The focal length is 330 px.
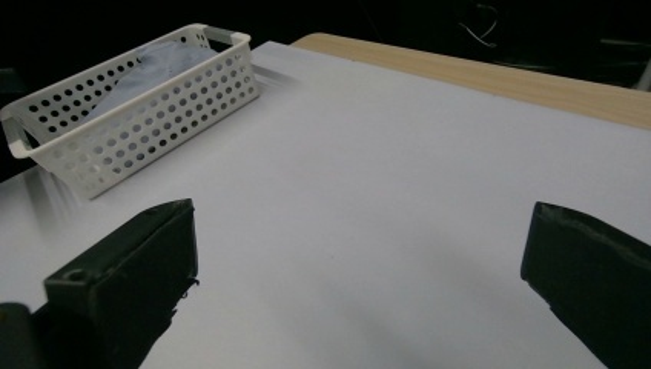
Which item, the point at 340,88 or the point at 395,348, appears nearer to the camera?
the point at 395,348

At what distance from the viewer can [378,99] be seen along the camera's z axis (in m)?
0.384

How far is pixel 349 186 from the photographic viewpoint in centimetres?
29.3

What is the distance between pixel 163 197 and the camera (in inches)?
13.20

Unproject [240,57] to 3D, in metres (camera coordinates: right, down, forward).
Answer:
(-0.102, -0.152, 0.400)

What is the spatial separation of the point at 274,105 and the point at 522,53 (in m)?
1.587

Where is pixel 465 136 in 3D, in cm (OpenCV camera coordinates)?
(13.1, -4.5, 30.9)

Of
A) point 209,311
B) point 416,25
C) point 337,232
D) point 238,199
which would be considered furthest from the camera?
point 416,25

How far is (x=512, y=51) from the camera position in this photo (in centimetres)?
156.2

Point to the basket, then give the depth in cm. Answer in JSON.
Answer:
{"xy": [146, 122], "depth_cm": 35.6}

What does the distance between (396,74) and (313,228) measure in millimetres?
248

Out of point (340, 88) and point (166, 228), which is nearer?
point (166, 228)

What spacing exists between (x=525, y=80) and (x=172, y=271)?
0.429 metres

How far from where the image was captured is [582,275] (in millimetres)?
65

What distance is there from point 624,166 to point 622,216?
5.1 centimetres

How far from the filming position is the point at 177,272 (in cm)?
7.3

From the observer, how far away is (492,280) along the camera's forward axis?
0.209m

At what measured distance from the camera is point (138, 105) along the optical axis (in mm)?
343
